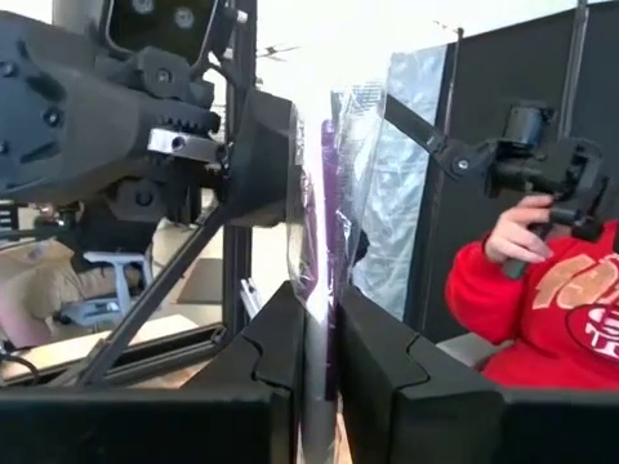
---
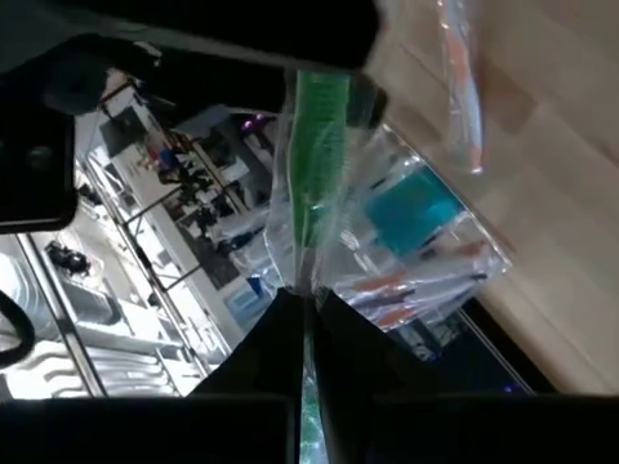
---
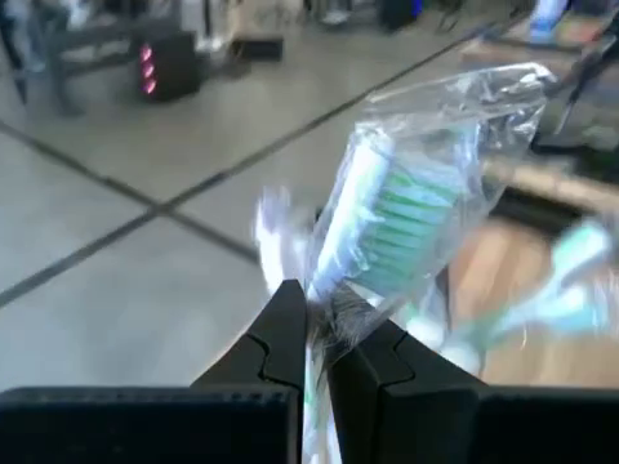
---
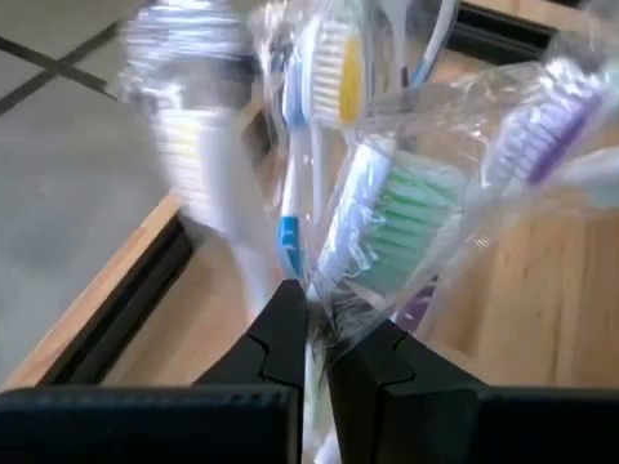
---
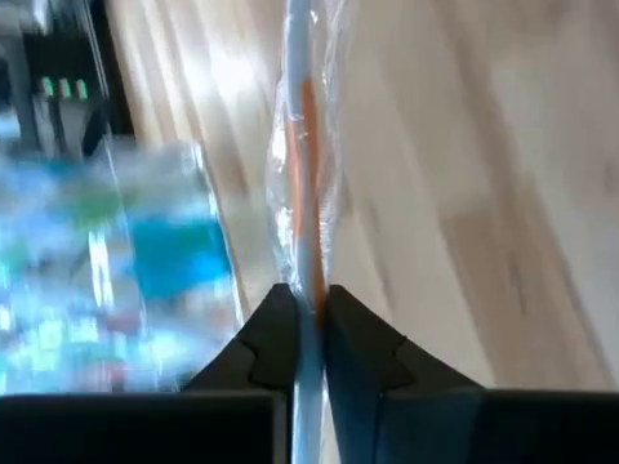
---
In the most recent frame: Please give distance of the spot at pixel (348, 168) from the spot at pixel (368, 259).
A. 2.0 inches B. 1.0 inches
A. 2.0 inches
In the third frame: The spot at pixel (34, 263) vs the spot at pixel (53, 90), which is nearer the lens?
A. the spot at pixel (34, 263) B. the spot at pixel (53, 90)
A. the spot at pixel (34, 263)
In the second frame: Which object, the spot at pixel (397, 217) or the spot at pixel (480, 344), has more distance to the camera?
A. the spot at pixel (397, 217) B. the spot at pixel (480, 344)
B. the spot at pixel (480, 344)
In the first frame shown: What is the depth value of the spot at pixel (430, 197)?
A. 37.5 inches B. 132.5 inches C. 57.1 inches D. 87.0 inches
D. 87.0 inches
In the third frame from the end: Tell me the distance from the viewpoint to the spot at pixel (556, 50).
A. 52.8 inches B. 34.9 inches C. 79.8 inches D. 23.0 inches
A. 52.8 inches
